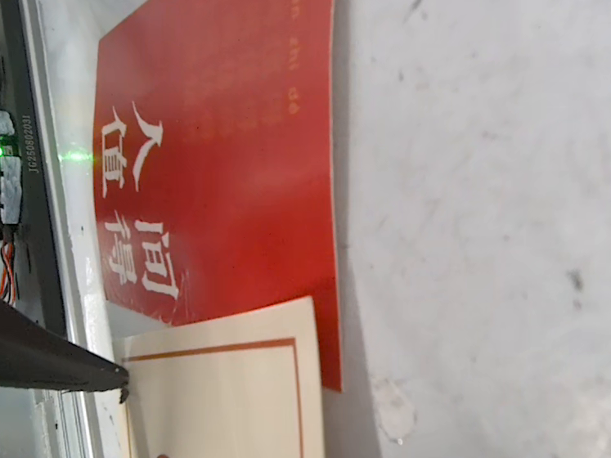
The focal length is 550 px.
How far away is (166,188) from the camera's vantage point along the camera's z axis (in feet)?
0.525

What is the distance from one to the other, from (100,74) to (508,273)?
0.177 metres

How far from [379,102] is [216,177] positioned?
0.057m

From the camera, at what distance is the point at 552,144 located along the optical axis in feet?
0.218

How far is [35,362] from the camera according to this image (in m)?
0.174

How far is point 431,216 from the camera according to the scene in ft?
0.270

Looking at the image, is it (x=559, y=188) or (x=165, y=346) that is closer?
(x=559, y=188)

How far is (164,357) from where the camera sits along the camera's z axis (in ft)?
0.544

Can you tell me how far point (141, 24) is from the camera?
0.171 meters

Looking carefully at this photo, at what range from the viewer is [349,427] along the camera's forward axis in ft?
0.318

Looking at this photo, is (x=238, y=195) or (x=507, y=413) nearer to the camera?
(x=507, y=413)

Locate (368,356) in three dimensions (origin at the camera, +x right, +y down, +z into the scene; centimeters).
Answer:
(1.1, 2.1, 9.4)

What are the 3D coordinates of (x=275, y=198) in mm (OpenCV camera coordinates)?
(-6, -6, 116)

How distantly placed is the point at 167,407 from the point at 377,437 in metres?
0.092

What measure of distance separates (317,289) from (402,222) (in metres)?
0.025

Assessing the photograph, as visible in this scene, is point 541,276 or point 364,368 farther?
point 364,368

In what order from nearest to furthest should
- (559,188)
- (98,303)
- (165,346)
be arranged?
(559,188) → (165,346) → (98,303)

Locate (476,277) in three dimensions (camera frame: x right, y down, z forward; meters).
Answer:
(0.024, 0.007, 0.076)

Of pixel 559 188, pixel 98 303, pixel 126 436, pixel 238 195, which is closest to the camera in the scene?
pixel 559 188

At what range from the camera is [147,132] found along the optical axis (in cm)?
16.9

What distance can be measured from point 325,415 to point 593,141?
0.212 feet

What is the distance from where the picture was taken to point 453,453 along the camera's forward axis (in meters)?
0.080

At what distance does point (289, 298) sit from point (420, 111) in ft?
0.153
